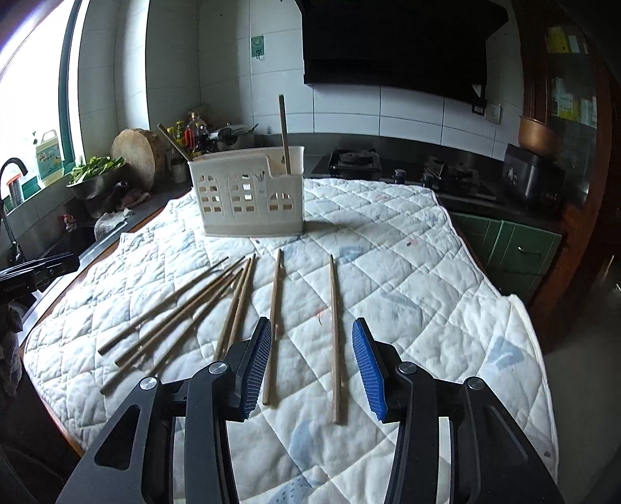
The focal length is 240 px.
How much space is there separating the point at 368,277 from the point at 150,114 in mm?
1099

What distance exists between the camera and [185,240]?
400 mm

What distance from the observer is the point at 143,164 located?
687 millimetres

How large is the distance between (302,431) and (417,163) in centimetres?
120.3

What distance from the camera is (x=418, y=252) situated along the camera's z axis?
1.148ft

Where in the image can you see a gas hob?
(408, 175)

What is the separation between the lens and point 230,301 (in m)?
0.274

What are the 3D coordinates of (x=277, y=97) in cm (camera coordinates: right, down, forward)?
(-15.9, -83.8, 98.0)

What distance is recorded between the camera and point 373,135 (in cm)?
101.6

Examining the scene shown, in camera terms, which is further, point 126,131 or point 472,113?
point 472,113

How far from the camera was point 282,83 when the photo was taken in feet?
3.065

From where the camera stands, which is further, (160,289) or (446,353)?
(160,289)

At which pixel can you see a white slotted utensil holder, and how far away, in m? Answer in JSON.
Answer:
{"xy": [252, 198], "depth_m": 0.362}

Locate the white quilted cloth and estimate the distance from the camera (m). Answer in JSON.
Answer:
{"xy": [408, 271], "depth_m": 0.313}

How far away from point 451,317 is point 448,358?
62mm

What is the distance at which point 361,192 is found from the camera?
576 millimetres

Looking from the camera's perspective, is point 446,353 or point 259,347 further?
point 446,353

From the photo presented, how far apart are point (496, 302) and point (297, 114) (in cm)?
116.4

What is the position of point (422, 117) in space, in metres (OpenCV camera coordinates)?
(0.545, -0.712, 0.905)

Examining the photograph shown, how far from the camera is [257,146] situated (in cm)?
111.8
